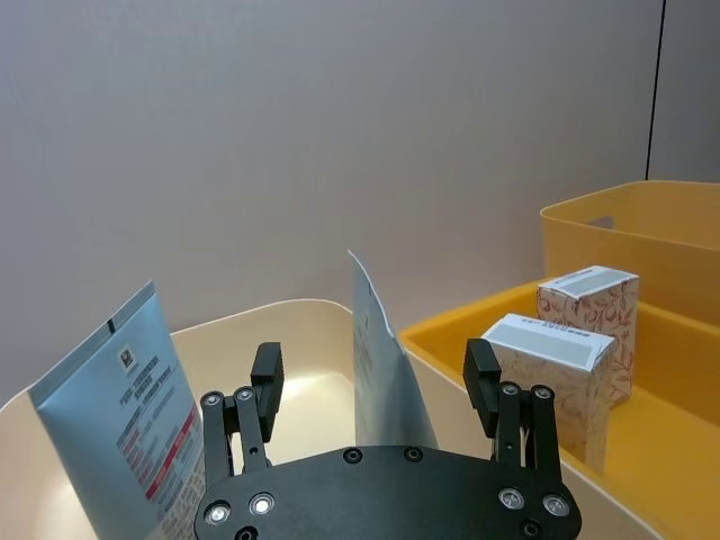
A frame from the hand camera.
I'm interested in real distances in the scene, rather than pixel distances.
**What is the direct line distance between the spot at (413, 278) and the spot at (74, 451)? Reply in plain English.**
The spot at (413, 278) and the spot at (74, 451) are 353 millimetres apart.

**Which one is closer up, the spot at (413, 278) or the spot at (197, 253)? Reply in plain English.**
Between the spot at (413, 278) and the spot at (197, 253), the one more in the foreground is the spot at (197, 253).

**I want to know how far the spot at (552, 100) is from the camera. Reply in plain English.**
The depth of the spot at (552, 100) is 460 millimetres.

